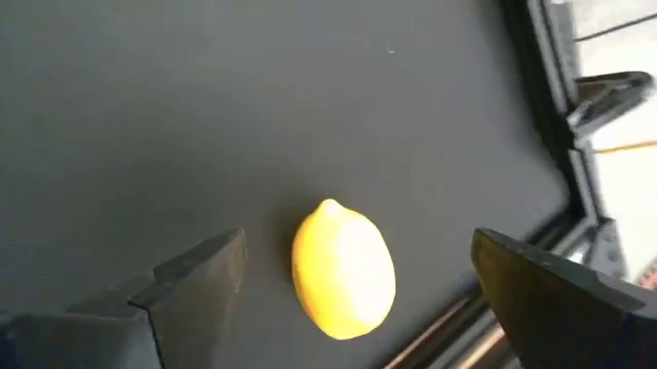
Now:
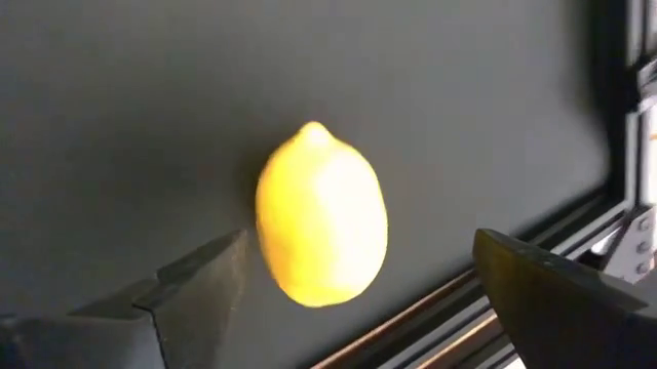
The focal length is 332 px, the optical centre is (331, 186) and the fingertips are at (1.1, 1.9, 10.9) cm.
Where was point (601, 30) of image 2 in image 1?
[532, 88]
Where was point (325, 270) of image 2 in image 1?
[349, 310]
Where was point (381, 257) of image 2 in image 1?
[392, 297]
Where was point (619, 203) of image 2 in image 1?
[584, 219]
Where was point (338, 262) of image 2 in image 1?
[359, 303]
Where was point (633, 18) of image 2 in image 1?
[553, 78]
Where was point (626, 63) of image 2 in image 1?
[557, 111]
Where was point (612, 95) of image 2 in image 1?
[553, 138]
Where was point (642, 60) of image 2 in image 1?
[570, 108]
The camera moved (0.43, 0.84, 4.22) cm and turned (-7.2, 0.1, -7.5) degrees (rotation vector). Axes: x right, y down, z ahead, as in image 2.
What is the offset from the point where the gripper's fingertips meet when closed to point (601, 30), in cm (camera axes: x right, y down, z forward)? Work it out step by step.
Match in image 1: (532, 88)
Lens distortion: small
With the camera's turn undone = (532, 88) rotated by (7.2, -0.1, 7.5) degrees = (554, 70)
Shift in x = 554 - 601 = -47 px
Pixels from centre = 554 - 331 = 223 px
Depth = (focal length * move right - pixels from centre * move ahead) / shift = (332 * 0.43 - 223 * 4.22) / (-47) = (142.76 - 941.06) / (-47) = -798.3 / (-47) = 17.0 cm
Right of the camera ~ 14.0 cm
Down from the camera ~ -8.1 cm
From the fingertips = (right, down, depth) - fingertips = (14.0, -8.1, 17.0) - (1.1, 1.9, 10.9) = (12.9, -10.0, 6.1) cm
Is that point where the fingertips would close? no
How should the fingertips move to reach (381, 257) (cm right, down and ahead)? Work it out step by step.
Match in image 1: (392, 297)
Lens distortion: small
With the camera's turn undone = (392, 297) rotated by (7.2, -0.1, 7.5) degrees = (378, 259)
Shift in x = 378 - 381 = -3 px, too small to triangulate
Depth ~ 12.5 cm
Right of the camera = (x - centre x) * depth / focal length = (381 - 331) * 12.5 / 332 = 1.9 cm
Down from the camera = (y - centre y) * depth / focal length = (257 - 186) * 12.5 / 332 = 2.7 cm
From the fingertips = (right, down, depth) - fingertips = (1.9, 2.7, 12.5) - (1.1, 1.9, 10.9) = (0.8, 0.8, 1.6) cm
Is that point where the fingertips would close? maybe
